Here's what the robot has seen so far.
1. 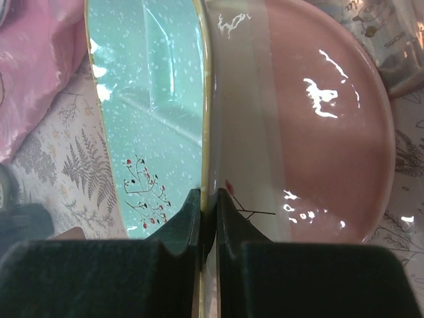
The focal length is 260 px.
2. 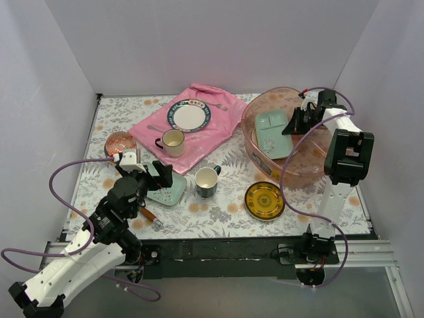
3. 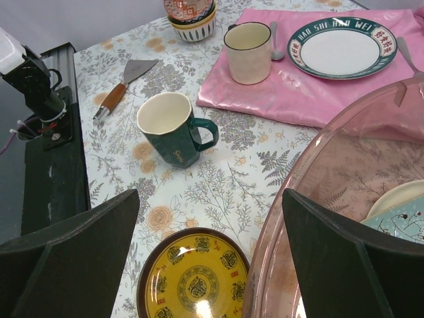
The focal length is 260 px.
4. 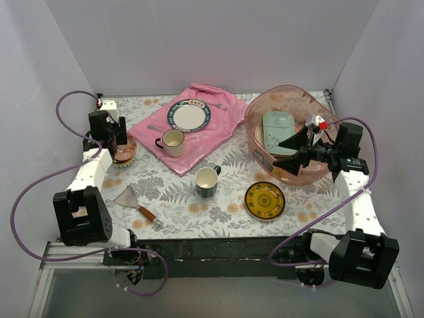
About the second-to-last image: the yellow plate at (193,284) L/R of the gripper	left
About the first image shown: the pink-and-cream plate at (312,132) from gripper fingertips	3.0 in
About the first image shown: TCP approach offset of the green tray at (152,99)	2.4 in
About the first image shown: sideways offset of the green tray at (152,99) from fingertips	1.5 in left
